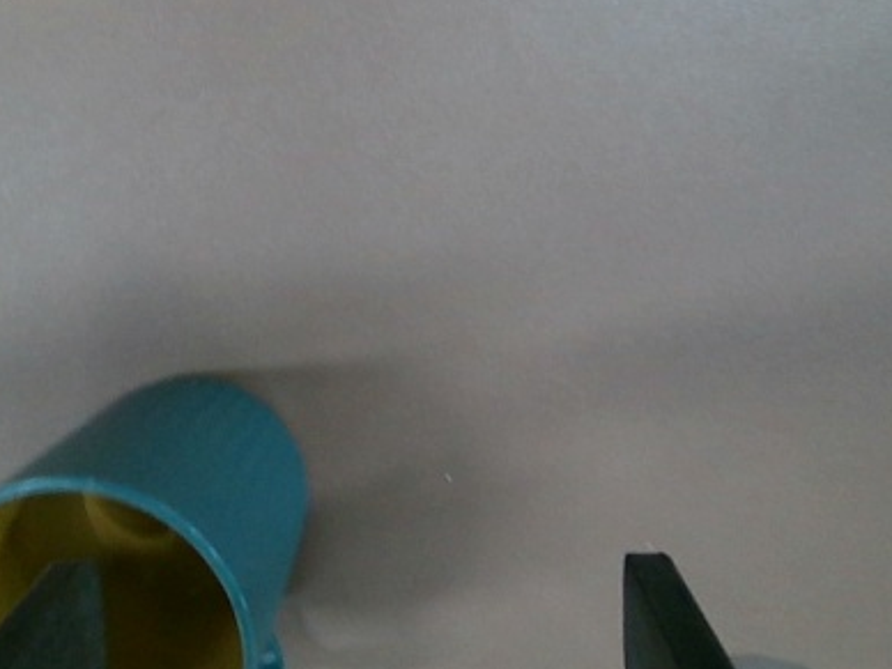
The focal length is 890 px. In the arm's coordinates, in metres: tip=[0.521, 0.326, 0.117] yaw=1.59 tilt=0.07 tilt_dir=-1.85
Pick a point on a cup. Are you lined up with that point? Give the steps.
Cup: pixel (178, 486)
Going straight down, the gripper lands at: (408, 401)
Offset right in the picture ≈ -0.047 m
Offset up in the picture ≈ 0.001 m
Picture right, in the arm's axes = (cos(yaw), sin(yaw)) = (cos(1.59), sin(1.59)) = (-0.019, 1.000)
Picture up, in the arm's axes = (-sin(yaw), cos(yaw)) = (-1.000, -0.019)
Move = offset right * picture right + offset up * picture up = -0.047 * (-0.019, 1.000) + 0.001 * (-1.000, -0.019) = (0.000, -0.047) m
New position = tip + move = (0.521, 0.326) + (0.000, -0.047) = (0.521, 0.279) m
Distance to move = sqrt(0.000^2 + (-0.047)^2) = 0.047 m
Lined up (within 0.02 m)? 0.047 >= 0.02, so no
